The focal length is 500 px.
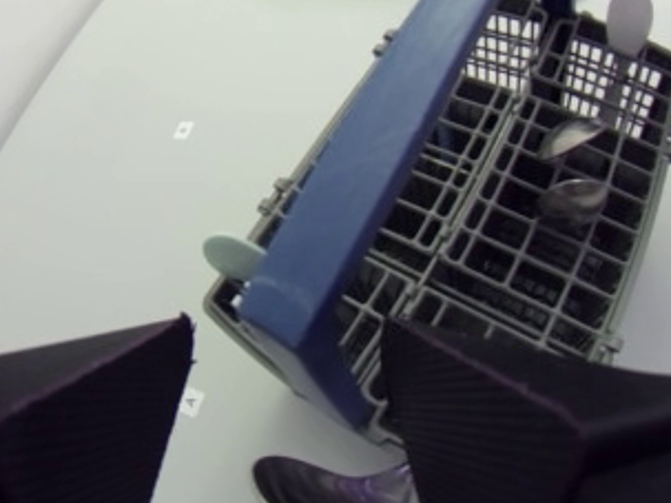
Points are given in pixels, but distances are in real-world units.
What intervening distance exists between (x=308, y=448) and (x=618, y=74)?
0.261 metres

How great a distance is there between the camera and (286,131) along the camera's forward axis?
38.6cm

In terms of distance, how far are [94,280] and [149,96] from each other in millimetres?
193

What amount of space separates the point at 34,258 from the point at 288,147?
25.5 centimetres

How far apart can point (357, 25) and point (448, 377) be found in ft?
1.340

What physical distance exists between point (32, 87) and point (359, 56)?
421mm

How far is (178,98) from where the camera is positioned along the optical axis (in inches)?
17.17

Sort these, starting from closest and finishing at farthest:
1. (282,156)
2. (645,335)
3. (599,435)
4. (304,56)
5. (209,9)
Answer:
(599,435) → (645,335) → (282,156) → (304,56) → (209,9)

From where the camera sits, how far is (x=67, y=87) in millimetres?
498

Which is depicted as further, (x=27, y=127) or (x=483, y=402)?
(x=27, y=127)

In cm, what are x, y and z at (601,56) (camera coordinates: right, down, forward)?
(12.8, -8.7, 20.0)

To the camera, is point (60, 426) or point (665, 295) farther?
point (665, 295)

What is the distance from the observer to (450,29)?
0.106 meters

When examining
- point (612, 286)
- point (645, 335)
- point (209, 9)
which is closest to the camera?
point (612, 286)

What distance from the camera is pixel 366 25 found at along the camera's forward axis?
1.367 feet

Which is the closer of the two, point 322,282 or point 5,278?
point 322,282

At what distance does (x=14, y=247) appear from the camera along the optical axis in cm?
41.2

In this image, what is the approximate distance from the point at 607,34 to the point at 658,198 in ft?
0.275

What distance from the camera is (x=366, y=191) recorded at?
0.327 feet

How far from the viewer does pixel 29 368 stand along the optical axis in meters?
0.057

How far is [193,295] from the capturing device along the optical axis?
1.129ft

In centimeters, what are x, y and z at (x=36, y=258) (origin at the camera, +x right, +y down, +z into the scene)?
(-26.9, 1.2, 39.7)

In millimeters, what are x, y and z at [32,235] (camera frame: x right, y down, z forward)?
(-284, -9, 411)
